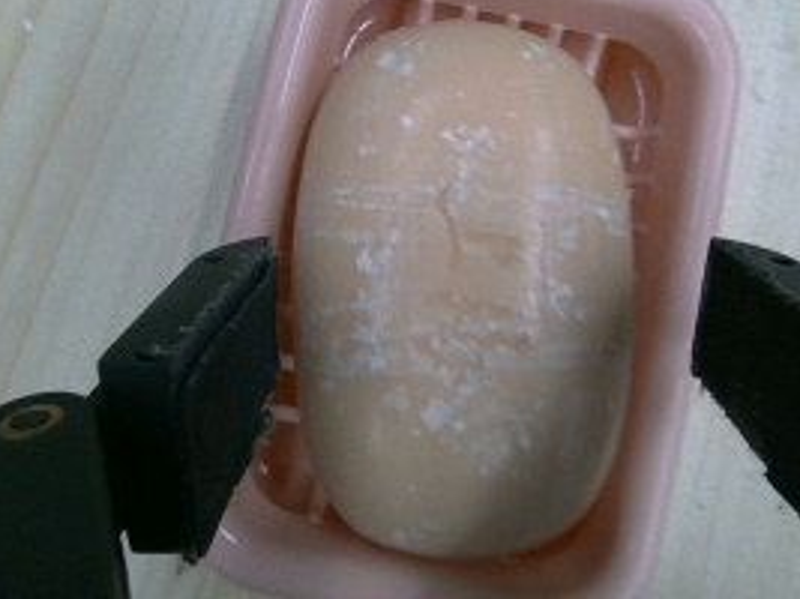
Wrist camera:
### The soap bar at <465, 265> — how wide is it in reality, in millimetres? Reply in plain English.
To grasp the soap bar at <465, 265>, the gripper must open about 56 mm.

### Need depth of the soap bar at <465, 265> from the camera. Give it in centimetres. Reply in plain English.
The soap bar at <465, 265> has a depth from the camera of 10.1 cm.

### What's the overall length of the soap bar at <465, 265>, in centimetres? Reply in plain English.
Physically, the soap bar at <465, 265> is about 9.0 cm in length.

